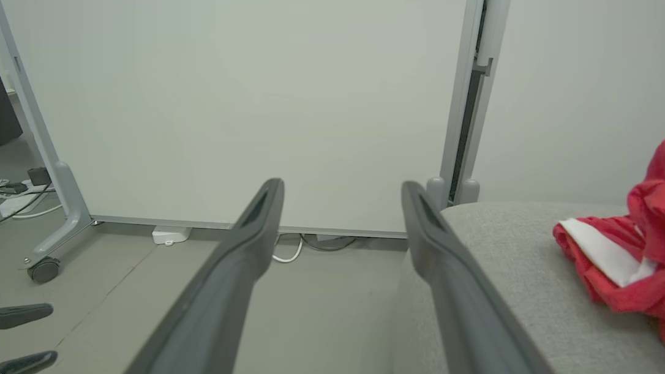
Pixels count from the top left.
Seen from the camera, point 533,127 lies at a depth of fifty-nine centimetres.
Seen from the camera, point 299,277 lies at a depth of seventy-five centimetres.
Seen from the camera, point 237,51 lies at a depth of fifty-nine centimetres.
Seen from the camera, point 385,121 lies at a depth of sixty-three centimetres.
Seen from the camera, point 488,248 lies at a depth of thirty-one centimetres.
